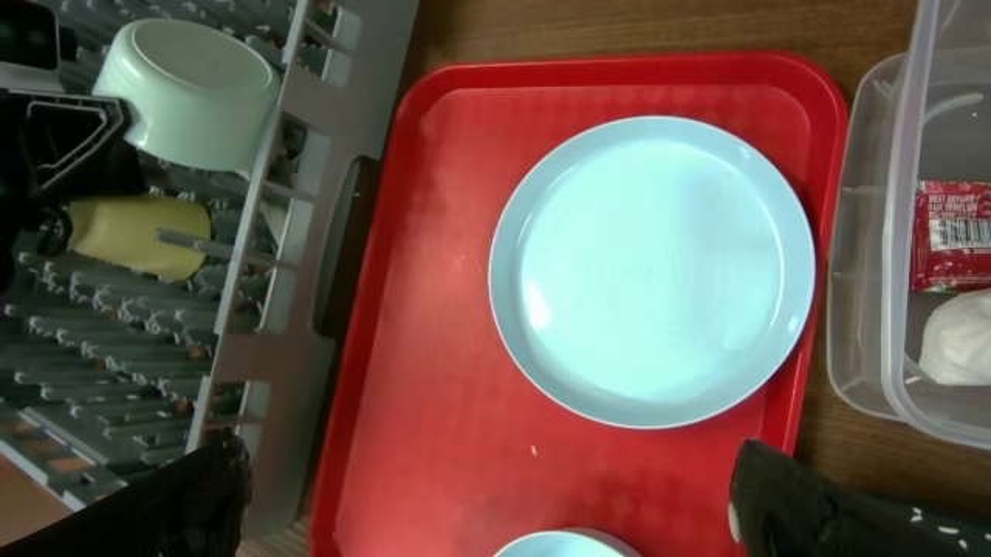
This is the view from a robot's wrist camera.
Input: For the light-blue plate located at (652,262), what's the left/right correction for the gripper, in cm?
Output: right 9.7
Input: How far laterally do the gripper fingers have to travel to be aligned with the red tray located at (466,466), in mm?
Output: left 18
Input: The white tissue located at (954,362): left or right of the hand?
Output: right
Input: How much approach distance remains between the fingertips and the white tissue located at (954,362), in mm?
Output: 112
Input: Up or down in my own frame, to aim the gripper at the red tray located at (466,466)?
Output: down
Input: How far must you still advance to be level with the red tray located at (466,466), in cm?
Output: 18.6
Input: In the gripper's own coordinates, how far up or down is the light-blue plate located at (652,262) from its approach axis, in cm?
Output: down 4.8
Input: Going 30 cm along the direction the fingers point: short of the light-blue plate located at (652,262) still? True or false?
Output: false
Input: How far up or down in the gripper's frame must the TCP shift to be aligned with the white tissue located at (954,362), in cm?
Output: down 5.3
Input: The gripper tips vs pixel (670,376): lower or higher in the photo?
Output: lower
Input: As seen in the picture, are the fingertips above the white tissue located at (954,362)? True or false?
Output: false
